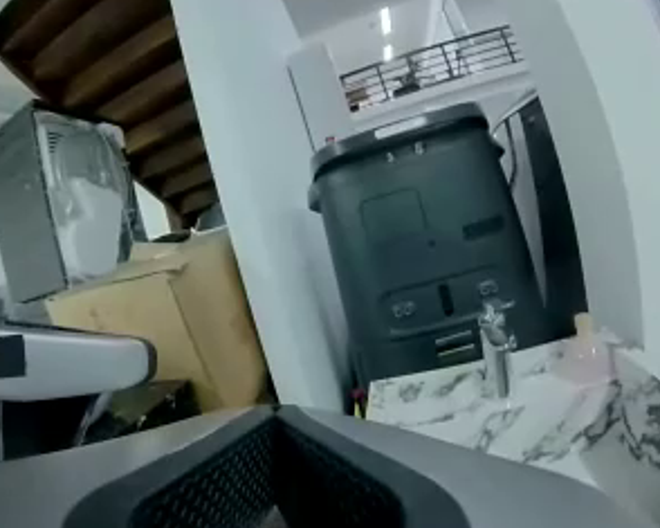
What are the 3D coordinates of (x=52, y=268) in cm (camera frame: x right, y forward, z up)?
(-112.3, 112.4, -3.5)

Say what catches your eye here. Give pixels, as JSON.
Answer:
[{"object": "marble sink", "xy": [652, 448]}]

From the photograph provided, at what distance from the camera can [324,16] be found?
463.4cm

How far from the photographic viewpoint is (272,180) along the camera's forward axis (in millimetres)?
1050

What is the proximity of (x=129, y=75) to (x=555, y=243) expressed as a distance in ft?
7.808

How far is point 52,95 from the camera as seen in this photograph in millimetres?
1612

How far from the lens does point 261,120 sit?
3.577 feet

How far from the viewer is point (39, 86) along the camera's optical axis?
151.4 centimetres

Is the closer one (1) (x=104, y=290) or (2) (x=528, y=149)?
(1) (x=104, y=290)

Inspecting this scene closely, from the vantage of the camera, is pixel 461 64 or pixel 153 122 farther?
pixel 461 64

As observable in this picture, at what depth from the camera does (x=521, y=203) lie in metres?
1.196

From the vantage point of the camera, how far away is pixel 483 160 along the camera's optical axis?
87.4 centimetres

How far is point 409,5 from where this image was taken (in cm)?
475.3

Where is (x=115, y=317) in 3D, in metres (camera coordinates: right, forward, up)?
(-0.526, 0.742, -0.142)

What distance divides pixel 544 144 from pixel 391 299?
2.276 ft

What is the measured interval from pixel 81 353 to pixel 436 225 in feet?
2.848

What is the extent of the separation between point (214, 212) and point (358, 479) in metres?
1.708

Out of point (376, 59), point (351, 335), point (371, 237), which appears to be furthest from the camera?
point (376, 59)
